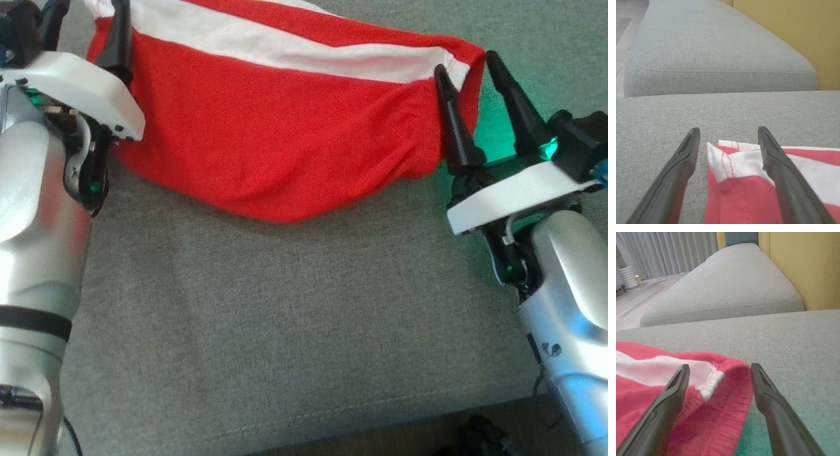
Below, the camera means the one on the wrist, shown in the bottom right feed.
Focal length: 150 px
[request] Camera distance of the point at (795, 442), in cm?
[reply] 5.5cm
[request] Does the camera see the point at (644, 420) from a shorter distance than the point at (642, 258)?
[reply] yes
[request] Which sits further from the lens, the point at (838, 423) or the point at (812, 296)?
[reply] the point at (812, 296)
